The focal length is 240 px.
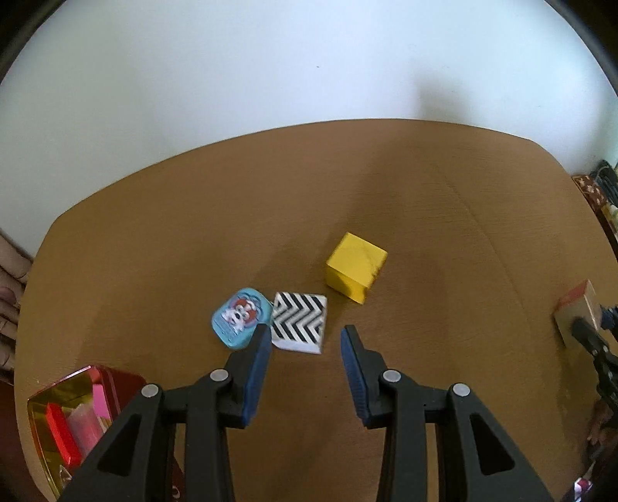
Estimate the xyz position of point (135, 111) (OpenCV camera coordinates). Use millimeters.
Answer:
(-250, -225, 215)

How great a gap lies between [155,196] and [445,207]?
406 mm

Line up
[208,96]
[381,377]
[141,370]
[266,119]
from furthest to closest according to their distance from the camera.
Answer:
[266,119] > [208,96] > [141,370] > [381,377]

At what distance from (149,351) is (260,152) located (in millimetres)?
296

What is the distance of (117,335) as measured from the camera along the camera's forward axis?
185 mm

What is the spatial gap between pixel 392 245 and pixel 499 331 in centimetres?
16.6

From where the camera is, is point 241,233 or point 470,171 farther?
point 470,171

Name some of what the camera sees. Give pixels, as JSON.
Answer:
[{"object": "zigzag box", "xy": [299, 323]}, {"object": "red tin", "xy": [83, 417]}, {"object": "blue tin", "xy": [240, 317]}]

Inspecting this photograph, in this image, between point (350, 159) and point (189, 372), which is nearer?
point (189, 372)

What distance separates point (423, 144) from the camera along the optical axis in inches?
12.94

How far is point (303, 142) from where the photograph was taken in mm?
320

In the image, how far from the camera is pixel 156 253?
0.23 metres

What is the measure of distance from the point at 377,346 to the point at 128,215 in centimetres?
35.9

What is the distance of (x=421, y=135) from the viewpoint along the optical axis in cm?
33.8

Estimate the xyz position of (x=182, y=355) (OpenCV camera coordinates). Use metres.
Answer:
(-0.114, 0.081, 0.182)

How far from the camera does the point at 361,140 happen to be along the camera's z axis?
1.062 ft

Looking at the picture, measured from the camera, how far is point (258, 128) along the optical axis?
30.9 cm

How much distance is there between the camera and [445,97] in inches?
11.33
